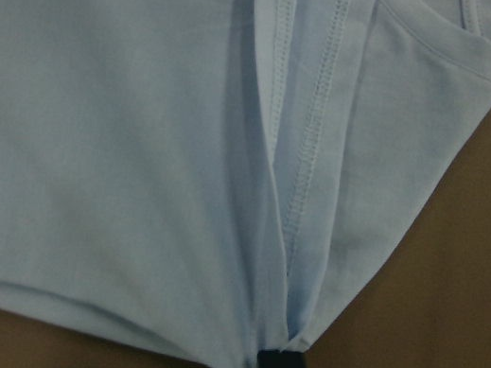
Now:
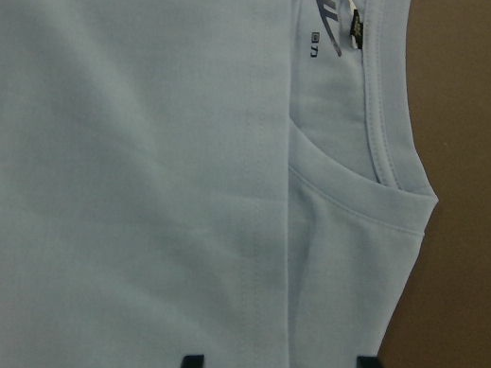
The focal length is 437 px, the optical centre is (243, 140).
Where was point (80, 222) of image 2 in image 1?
[180, 5]
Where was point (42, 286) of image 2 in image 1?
[138, 51]
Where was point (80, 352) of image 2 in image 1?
[165, 115]
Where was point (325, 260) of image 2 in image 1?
[402, 89]
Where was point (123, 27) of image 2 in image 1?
out of view
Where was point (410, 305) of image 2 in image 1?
[476, 149]
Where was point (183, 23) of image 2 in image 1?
out of view
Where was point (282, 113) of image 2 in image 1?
out of view
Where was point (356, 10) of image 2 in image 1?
out of view
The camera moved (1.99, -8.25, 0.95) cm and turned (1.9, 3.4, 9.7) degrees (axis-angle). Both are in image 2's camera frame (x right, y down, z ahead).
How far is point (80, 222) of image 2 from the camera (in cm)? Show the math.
Match in image 1: (180, 5)
Lens distortion: small
With the camera's turn undone = (180, 5) rotated by (-1.9, -3.4, -9.7) degrees = (133, 34)
Disparity in y = 34 − 222 = -188 px
Pixels from centre = 34 − 140 = -106 px
Depth = (focal length × move down − pixels from centre × move ahead) ÷ disparity = (437 × (-8.25) − (-106) × 0.95) ÷ (-188) = (-3605.25 − (-100.7)) ÷ (-188) = -3504.55 ÷ (-188) = 18.6 cm
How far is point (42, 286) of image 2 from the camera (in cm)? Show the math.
Match in image 1: (138, 51)
Lens distortion: small
With the camera's turn undone = (138, 51) rotated by (-1.9, -3.4, -9.7) degrees = (98, 86)
Disparity in y = 86 − 286 = -200 px
Pixels from centre = 86 − 140 = -54 px
Depth = (focal length × move down − pixels from centre × move ahead) ÷ disparity = (437 × (-8.25) − (-54) × 0.95) ÷ (-200) = (-3605.25 − (-51.3)) ÷ (-200) = -3553.95 ÷ (-200) = 17.8 cm
